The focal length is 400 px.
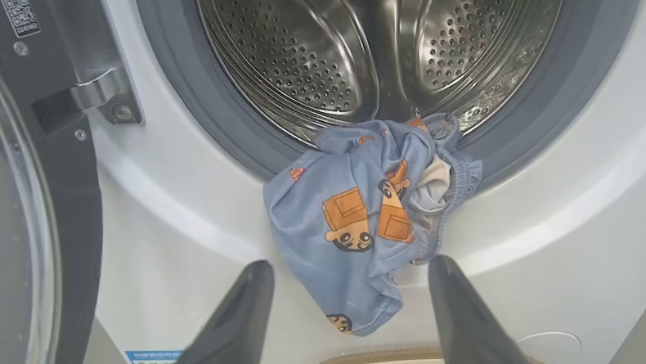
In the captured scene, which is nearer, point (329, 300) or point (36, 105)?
point (36, 105)

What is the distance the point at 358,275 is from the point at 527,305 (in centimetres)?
21.1

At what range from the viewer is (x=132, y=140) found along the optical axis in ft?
1.000

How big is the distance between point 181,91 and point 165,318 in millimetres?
226

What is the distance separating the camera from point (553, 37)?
0.972 ft

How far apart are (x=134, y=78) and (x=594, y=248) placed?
0.397 metres

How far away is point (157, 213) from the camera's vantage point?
1.059ft

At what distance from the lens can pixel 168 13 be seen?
0.849 feet

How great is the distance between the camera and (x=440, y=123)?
1.187ft

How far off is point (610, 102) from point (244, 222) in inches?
11.92

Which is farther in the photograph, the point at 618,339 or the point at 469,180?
the point at 618,339

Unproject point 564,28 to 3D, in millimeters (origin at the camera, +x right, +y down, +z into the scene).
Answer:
(176, -113, 284)

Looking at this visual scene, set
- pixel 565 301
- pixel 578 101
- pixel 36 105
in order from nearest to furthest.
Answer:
1. pixel 36 105
2. pixel 578 101
3. pixel 565 301

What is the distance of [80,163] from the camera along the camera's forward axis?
0.249 metres

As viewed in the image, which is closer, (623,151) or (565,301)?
(623,151)

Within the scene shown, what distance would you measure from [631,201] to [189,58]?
0.359m

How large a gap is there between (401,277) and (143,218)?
226mm

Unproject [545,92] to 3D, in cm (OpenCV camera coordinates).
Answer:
(16.9, -6.8, 29.7)

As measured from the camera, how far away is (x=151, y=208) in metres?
0.321

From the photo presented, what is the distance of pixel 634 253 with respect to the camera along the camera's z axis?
34.7 centimetres

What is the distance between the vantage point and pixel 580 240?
338mm

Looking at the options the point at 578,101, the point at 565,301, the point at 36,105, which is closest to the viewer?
the point at 36,105

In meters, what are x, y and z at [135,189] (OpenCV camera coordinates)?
(-0.140, 0.006, 0.314)
